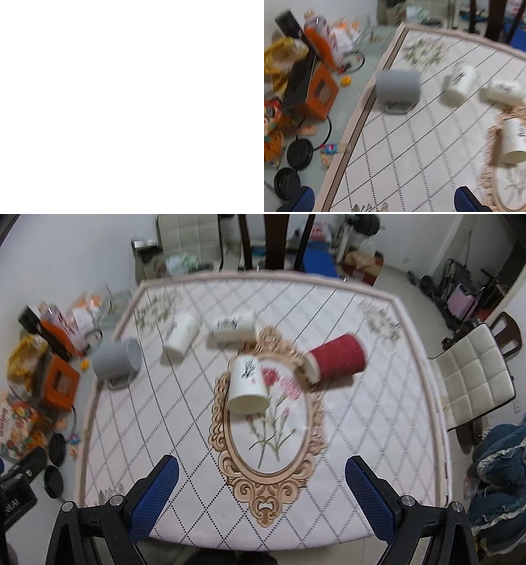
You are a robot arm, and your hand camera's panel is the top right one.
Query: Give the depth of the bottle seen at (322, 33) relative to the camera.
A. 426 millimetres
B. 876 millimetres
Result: A
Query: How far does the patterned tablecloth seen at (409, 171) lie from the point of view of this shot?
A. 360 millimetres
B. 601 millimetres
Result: A
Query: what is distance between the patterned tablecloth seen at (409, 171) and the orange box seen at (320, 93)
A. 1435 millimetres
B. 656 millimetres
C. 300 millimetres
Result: C
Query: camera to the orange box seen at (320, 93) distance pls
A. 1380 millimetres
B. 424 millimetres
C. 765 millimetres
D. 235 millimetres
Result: B
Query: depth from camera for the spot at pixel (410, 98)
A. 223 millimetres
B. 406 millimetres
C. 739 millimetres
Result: B
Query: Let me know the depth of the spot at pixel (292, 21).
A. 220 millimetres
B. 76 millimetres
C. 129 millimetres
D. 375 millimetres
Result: D
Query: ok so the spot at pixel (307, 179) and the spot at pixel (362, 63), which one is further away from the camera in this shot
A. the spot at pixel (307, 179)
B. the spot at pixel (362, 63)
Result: B
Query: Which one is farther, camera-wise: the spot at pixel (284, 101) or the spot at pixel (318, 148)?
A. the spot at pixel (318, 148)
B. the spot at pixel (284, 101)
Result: A
